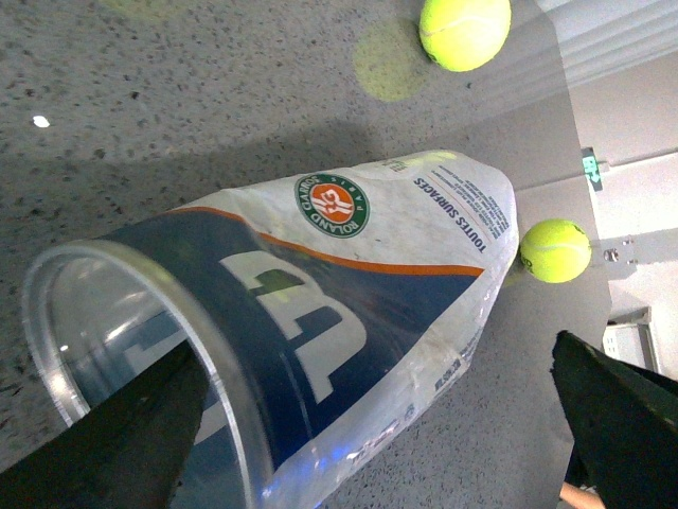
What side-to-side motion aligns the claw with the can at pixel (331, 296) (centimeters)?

Left by 1.1 cm

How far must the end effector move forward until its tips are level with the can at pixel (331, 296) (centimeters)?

1.5 cm

